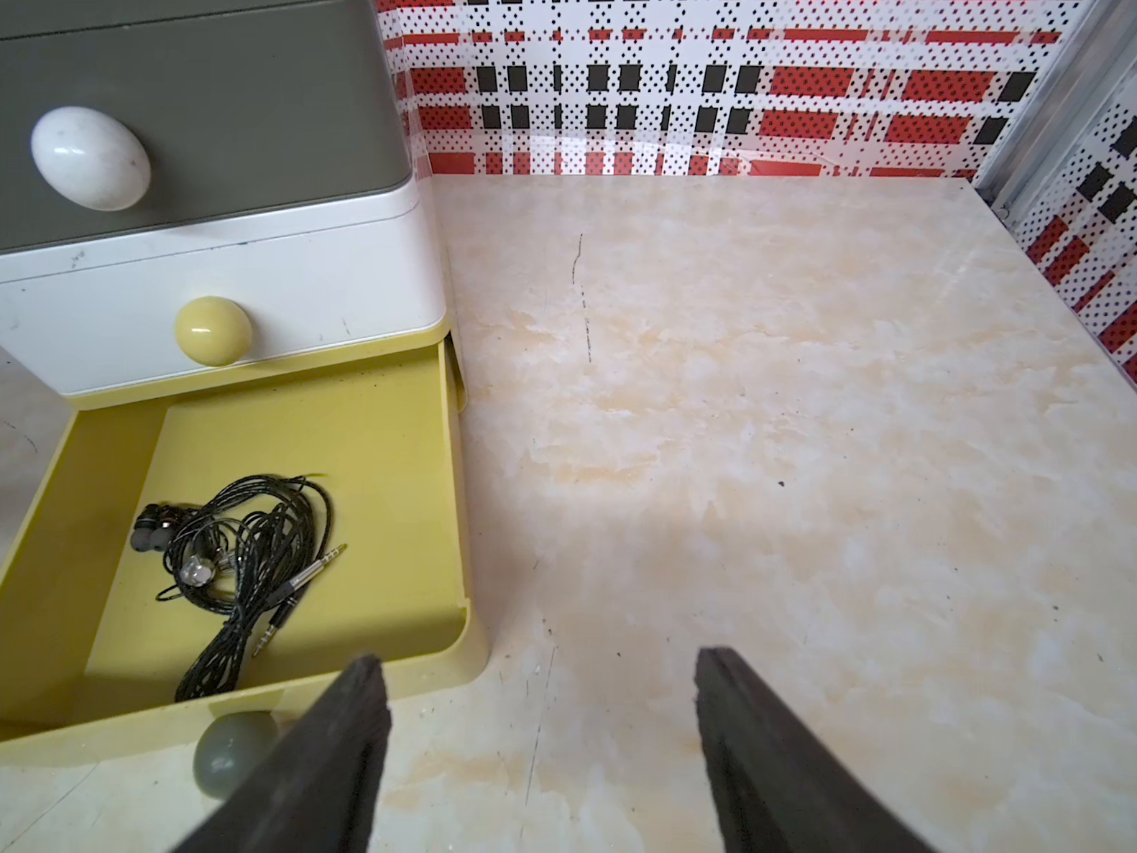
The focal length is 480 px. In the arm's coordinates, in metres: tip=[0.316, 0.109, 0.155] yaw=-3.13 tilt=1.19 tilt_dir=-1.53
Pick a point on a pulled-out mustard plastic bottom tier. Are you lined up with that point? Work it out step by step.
Pulled-out mustard plastic bottom tier: at (80, 653)
Going straight down, the gripper lands at: (557, 786)
Offset right in the image ≈ -0.229 m
Offset up in the image ≈ 0.046 m
Image right, in the arm's axes = (cos(yaw), sin(yaw)) = (cos(-3.13), sin(-3.13)) = (-1.000, -0.012)
Image up, in the arm's axes = (-sin(yaw), cos(yaw)) = (0.012, -1.000)
Move = offset right × image right + offset up × image up = -0.229 × (-1.000, -0.012) + 0.046 × (0.012, -1.000) = (0.230, -0.043) m
Target = tip + move = (0.316, 0.109) + (0.230, -0.043) = (0.546, 0.066) m
Length of the move = √(0.230² + (-0.043)²) = 0.234 m
Lined up (within 0.02 m)? 0.234 ≥ 0.02, so no
